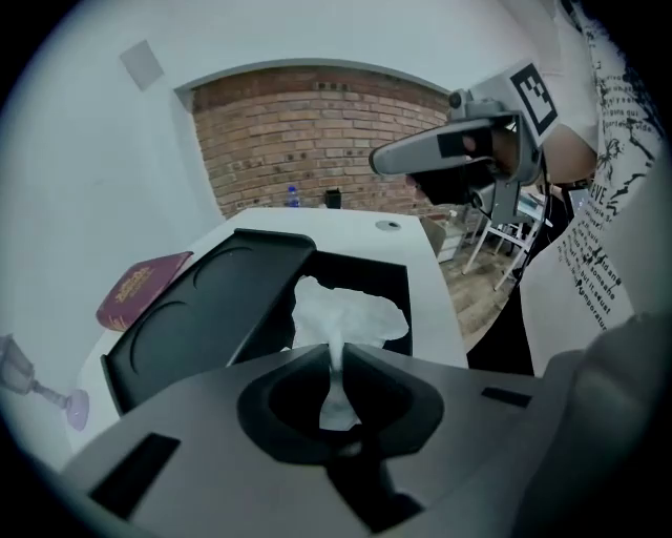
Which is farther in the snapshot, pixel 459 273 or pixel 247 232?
pixel 459 273

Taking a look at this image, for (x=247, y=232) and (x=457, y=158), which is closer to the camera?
(x=457, y=158)

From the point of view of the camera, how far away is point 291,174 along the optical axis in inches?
37.70

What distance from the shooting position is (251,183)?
0.908 metres

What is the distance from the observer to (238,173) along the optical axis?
0.843 m

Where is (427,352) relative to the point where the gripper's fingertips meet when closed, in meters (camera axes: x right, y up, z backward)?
(0.106, -0.050, -0.059)

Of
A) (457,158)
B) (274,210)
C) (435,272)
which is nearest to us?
(457,158)

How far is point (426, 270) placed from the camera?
11.22 inches

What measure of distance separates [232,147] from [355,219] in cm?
94.4

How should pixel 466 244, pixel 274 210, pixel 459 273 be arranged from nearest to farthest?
1. pixel 274 210
2. pixel 459 273
3. pixel 466 244

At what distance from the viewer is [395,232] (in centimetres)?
40.4

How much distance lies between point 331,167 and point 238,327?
3.829ft

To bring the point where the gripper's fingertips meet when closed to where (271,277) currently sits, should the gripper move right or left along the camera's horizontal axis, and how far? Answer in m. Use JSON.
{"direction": "left", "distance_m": 0.080}

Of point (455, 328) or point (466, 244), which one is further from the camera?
point (466, 244)

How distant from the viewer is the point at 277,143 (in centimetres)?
80.6

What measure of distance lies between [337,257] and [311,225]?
269mm

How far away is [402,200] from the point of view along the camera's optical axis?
134.7cm

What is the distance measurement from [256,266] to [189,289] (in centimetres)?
9.4

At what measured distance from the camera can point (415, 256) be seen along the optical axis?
320mm

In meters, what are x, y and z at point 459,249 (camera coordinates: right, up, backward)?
(1.396, 0.222, -1.530)

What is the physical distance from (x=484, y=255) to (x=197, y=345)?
273.9 centimetres

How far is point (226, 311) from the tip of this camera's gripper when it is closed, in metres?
0.119

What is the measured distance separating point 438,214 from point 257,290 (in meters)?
2.015

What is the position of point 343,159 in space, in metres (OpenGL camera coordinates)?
(0.057, 0.774, -0.988)

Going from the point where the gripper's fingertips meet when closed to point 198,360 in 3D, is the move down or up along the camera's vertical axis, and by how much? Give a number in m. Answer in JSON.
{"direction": "down", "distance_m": 0.023}

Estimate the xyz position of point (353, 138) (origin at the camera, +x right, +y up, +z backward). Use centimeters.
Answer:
(12.0, 90.2, -91.1)

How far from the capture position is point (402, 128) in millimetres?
933
